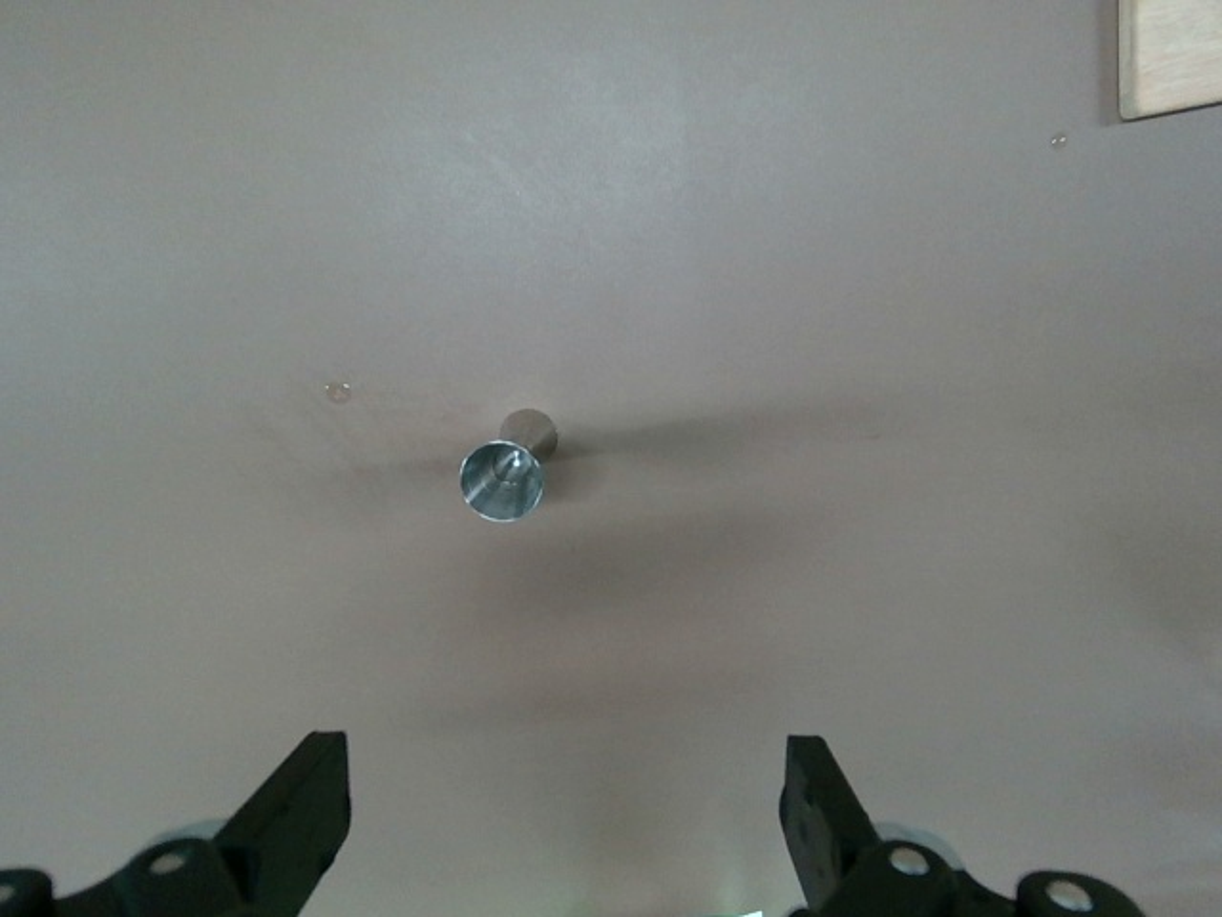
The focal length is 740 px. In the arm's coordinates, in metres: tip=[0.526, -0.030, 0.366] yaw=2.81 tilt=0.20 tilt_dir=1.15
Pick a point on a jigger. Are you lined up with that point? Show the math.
Jigger: at (503, 478)
Going straight down, the gripper lands at: (611, 406)
Gap right in the picture ≈ -0.060 m
Gap up in the picture ≈ -0.019 m
Picture right, in the arm's axes = (cos(yaw), sin(yaw)) = (cos(2.81), sin(2.81)) = (-0.946, 0.326)
Picture up, in the arm's axes = (-sin(yaw), cos(yaw)) = (-0.326, -0.946)
Move = gap right · picture right + gap up · picture up = -0.060 · (-0.946, 0.326) + (-0.019) · (-0.326, -0.946) = (0.063, -0.002) m
Goal = tip + move = (0.526, -0.030) + (0.063, -0.002) = (0.589, -0.032) m
Distance to move = √(0.063² + (-0.002)²) = 0.063 m
Lined up (within 0.02 m)? 0.063 ≥ 0.02, so no
